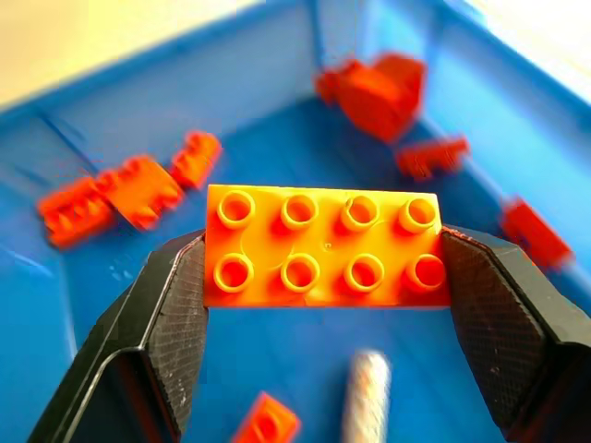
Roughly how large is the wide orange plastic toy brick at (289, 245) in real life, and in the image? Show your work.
True span ~ 5.9 cm
Opposite edges: (206, 245), (439, 245)
Span in pixels = 439 - 206 = 233 px
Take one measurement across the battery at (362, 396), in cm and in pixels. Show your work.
True span ~ 1.5 cm
Opposite edges: (347, 395), (388, 398)
Span in pixels = sqrt((388 - 347)**2 + (398 - 395)**2) = 41 px
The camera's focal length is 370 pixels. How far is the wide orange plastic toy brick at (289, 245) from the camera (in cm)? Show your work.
Distance = focal length * true span / span in pixels = 370 * 5.9 / 233 = 9.4 cm
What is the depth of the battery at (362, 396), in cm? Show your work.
Distance = focal length * true span / span in pixels = 370 * 1.5 / 41 = 13.5 cm
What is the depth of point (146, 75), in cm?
16.7
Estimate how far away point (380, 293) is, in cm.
8.9
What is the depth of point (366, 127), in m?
0.201
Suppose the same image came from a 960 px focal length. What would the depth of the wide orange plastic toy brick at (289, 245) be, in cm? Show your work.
Distance = focal length * true span / span in pixels = 960 * 5.9 / 233 = 24.3 cm
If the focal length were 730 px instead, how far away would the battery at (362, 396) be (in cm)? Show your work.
Distance = focal length * true span / span in pixels = 730 * 1.5 / 41 = 26.7 cm
